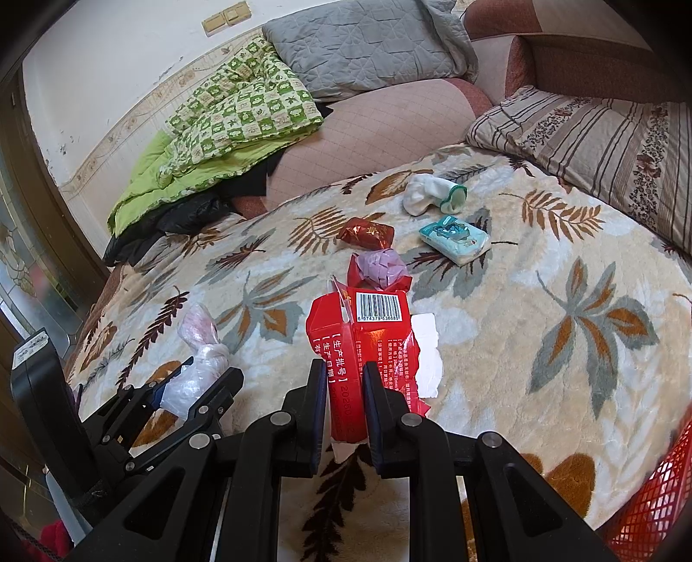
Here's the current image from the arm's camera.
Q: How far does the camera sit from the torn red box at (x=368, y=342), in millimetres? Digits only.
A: 122
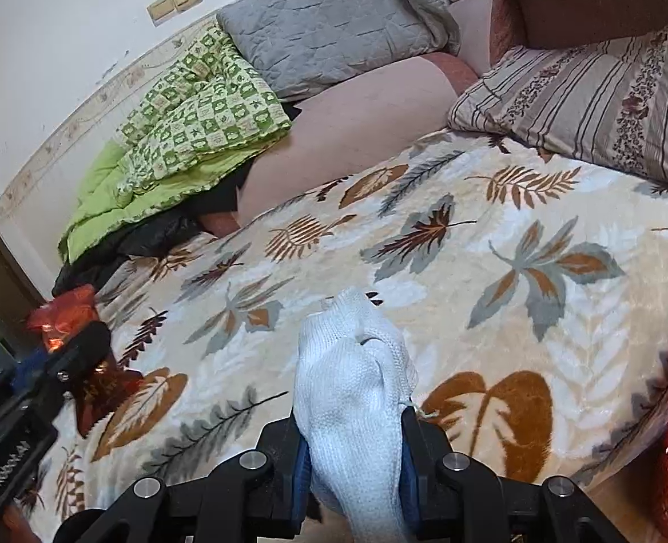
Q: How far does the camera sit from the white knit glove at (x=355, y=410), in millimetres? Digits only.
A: 88
